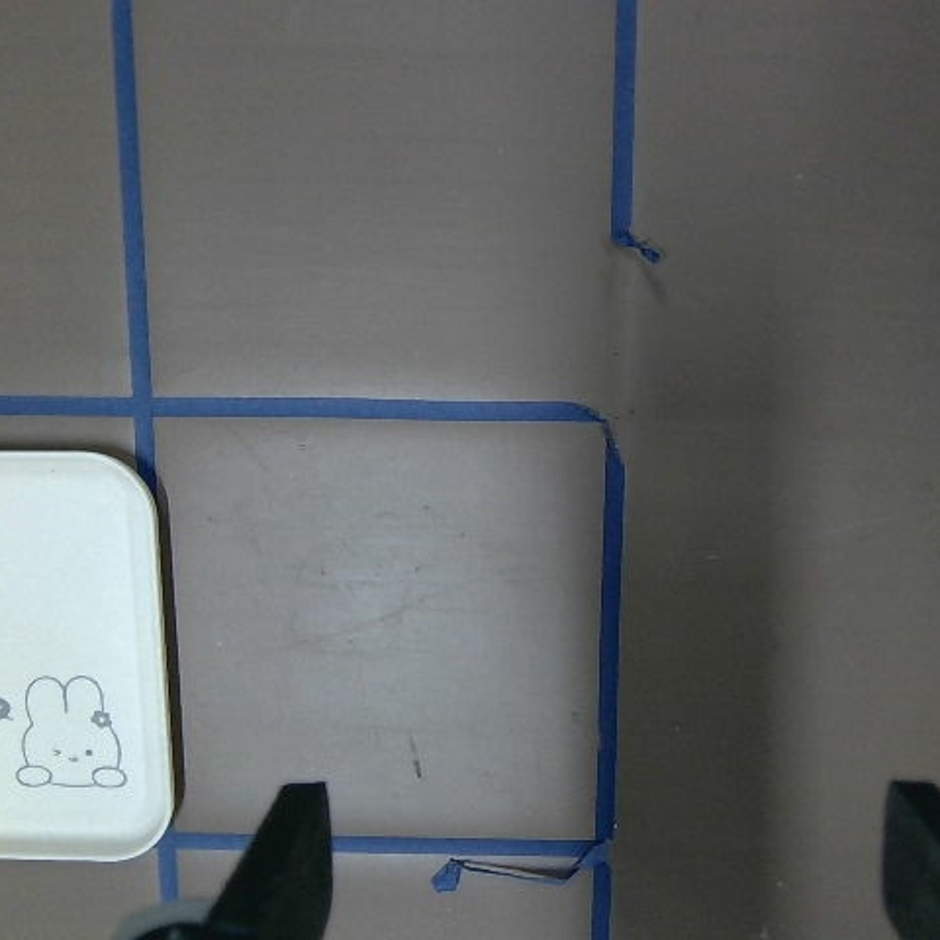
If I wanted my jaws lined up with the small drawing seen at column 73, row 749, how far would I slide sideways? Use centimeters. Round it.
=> 27 centimeters to the left
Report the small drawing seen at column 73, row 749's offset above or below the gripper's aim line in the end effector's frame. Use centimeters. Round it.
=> 13 centimeters down
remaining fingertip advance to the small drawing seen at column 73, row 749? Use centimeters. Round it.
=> 31 centimeters
